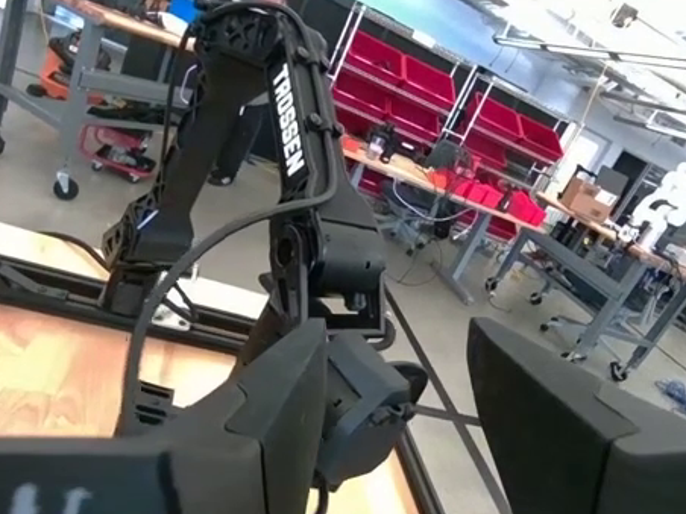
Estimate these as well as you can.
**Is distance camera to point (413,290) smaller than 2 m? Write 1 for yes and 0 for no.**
0

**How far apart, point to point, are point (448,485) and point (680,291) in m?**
Roughly 2.44 m

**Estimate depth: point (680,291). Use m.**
Roughly 3.26 m

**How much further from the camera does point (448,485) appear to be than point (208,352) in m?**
Roughly 1.22 m

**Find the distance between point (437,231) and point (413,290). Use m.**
Roughly 0.94 m

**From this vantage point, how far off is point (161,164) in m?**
Roughly 0.54 m

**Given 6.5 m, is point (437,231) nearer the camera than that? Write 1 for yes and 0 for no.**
1

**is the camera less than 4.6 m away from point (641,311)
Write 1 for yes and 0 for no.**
1

